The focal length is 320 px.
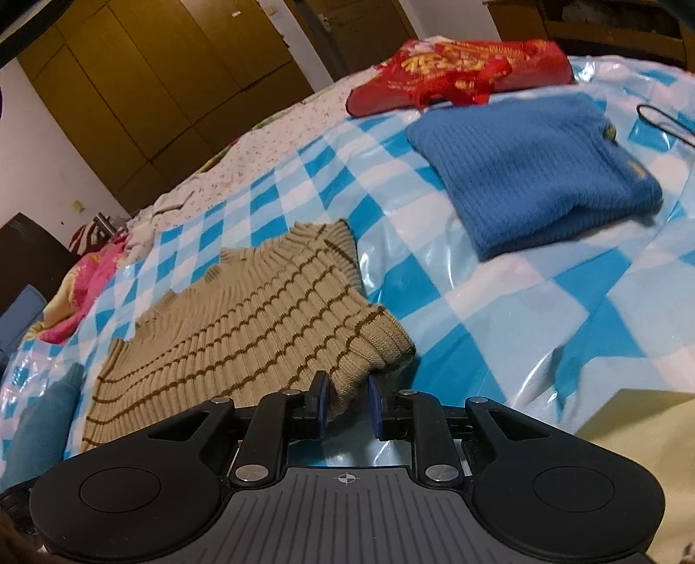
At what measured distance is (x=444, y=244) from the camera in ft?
0.763

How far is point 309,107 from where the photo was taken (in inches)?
35.84

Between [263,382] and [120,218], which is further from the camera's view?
[120,218]

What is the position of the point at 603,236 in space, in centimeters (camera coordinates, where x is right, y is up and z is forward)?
(17.0, 4.3, 16.3)

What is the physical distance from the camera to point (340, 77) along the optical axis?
2.246 meters

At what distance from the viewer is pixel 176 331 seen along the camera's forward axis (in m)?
0.301

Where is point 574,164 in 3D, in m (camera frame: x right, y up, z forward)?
(0.168, 0.102, 0.183)

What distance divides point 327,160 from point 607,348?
0.450m

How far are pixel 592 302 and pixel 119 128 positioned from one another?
2.530 m

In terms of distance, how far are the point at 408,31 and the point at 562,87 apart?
2.684m

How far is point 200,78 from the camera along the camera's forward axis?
62.02 inches

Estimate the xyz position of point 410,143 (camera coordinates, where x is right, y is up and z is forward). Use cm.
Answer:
(7.4, 19.1, 35.4)

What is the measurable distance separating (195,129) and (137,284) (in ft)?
5.958

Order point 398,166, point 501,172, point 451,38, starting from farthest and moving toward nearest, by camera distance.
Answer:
point 451,38
point 398,166
point 501,172

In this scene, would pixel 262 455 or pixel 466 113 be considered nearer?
pixel 262 455

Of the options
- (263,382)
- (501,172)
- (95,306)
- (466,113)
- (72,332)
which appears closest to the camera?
(263,382)

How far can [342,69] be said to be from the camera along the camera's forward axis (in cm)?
219.8

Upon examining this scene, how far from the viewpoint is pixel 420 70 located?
1.574ft

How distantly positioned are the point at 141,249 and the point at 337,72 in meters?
2.436

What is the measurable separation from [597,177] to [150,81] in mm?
2389

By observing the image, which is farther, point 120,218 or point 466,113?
point 120,218

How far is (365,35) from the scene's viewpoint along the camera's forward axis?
196.1 centimetres

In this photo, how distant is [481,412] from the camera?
0.080m
